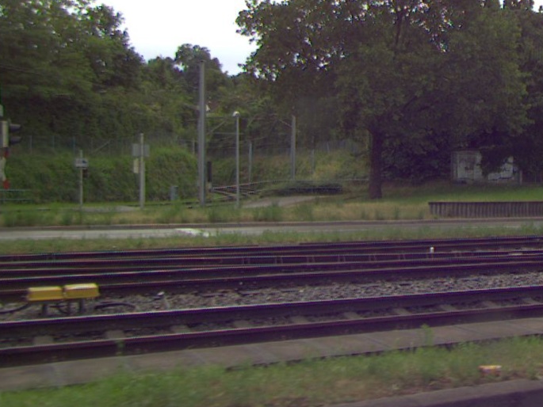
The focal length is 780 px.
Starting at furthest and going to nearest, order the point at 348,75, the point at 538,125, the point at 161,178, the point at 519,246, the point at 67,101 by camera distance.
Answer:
the point at 161,178, the point at 67,101, the point at 538,125, the point at 348,75, the point at 519,246

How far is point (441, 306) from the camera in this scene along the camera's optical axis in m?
9.63

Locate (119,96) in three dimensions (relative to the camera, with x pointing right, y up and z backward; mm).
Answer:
(-12242, 8605, -68677)

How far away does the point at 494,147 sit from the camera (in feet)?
140

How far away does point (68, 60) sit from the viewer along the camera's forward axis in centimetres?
6355

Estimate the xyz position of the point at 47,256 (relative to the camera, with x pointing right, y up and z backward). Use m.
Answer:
(-3.73, -0.86, -14.53)

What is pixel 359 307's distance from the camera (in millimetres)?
9502

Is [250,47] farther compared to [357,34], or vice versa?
[357,34]

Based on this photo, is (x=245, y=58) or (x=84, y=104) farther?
(x=84, y=104)

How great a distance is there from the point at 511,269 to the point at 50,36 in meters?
49.6

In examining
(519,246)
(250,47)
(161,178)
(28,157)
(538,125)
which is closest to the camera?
(519,246)

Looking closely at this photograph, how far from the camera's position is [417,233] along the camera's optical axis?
18.9 metres

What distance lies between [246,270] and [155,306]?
108 inches

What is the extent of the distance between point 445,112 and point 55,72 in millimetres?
30430

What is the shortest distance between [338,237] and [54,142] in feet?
149

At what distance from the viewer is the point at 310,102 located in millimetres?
39739

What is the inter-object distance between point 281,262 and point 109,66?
61.3 meters

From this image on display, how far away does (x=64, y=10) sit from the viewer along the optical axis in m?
64.9

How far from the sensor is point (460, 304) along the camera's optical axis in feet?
31.5

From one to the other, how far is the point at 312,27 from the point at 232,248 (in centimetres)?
3089

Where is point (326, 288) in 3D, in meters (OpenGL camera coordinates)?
(0.79, -1.13, -10.87)

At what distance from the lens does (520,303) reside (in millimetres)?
8575

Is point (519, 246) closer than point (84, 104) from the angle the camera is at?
Yes
